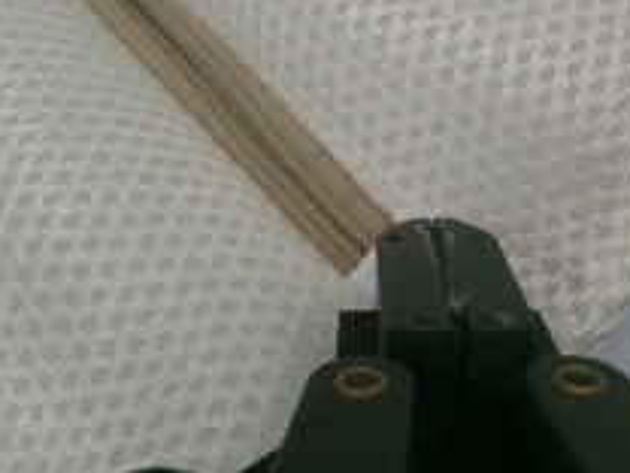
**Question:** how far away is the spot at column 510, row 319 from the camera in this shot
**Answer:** Estimated at 7.3 cm.

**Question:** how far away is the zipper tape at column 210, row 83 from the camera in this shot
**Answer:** Estimated at 13.3 cm.

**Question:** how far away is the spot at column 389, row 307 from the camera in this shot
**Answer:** Estimated at 7.8 cm.

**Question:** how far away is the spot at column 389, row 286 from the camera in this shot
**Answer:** Estimated at 8.2 cm.

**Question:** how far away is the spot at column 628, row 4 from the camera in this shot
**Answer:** Estimated at 9.7 cm.

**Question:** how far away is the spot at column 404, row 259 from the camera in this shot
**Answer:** Estimated at 8.8 cm.

